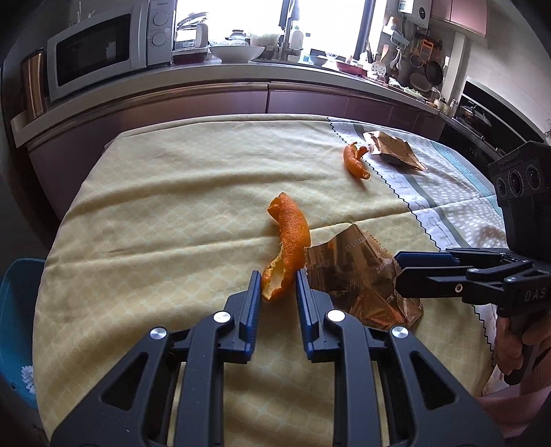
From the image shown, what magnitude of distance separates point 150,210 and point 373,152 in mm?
307

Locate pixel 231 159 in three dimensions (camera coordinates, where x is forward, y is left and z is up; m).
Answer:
(0.227, 0.051, 0.071)

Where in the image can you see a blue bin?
[17, 326]

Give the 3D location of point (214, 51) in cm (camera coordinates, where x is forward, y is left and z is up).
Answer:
(47.1, 19.5, 52.7)

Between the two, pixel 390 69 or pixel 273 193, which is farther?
pixel 390 69

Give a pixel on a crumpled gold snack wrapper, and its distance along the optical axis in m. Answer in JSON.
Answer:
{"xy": [354, 275], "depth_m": 0.110}

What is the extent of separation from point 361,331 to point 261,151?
22.8cm

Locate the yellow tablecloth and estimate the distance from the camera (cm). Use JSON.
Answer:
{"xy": [165, 213], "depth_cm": 15.9}

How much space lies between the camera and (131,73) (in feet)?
1.261

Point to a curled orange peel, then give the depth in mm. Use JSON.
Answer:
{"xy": [291, 237], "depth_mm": 134}

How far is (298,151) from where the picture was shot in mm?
261

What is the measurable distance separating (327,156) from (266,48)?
888 millimetres

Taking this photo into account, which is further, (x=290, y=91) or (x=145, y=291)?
(x=290, y=91)

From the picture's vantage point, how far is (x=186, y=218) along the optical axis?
0.523 feet

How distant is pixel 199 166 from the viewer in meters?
0.209

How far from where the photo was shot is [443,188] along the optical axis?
0.276m

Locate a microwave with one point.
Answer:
(103, 41)

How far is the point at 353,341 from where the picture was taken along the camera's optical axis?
0.062 m

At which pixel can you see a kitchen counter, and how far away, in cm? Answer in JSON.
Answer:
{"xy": [240, 75], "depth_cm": 44.4}

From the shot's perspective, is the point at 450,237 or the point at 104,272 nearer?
the point at 104,272

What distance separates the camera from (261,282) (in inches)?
4.38

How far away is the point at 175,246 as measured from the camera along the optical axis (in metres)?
0.139

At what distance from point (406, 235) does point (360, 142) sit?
20.9cm
